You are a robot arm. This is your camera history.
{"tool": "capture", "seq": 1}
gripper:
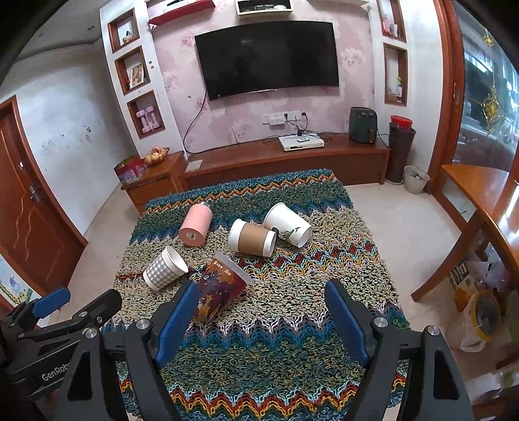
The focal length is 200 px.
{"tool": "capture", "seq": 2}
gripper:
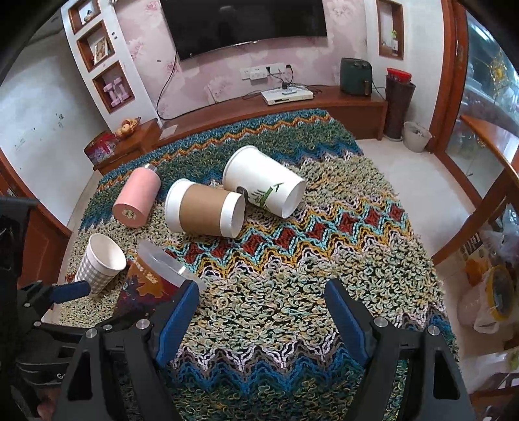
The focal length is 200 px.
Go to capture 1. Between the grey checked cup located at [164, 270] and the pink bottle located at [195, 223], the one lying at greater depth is the pink bottle.
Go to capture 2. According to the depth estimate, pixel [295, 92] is 111.7cm from the camera.
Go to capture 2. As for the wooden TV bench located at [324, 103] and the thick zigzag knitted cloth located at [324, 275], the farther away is the wooden TV bench.
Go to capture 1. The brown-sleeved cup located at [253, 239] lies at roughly 38.2cm from the camera.
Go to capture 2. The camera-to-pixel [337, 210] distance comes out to 24.4cm.
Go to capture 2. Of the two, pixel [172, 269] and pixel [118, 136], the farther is pixel [118, 136].
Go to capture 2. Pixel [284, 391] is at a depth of 14.5cm.
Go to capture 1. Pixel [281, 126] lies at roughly 157.1cm from the camera.
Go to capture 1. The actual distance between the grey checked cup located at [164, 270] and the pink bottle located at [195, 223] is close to 13.1cm.
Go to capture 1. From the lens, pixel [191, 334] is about 31.4cm away.
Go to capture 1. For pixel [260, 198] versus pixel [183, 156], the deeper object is pixel [183, 156].
